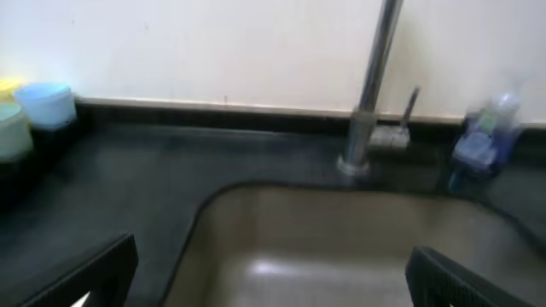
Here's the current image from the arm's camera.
1. Which is nearer the fingertip pads, the white plastic cup located at (15, 139) or the faucet located at (368, 133)?
The faucet.
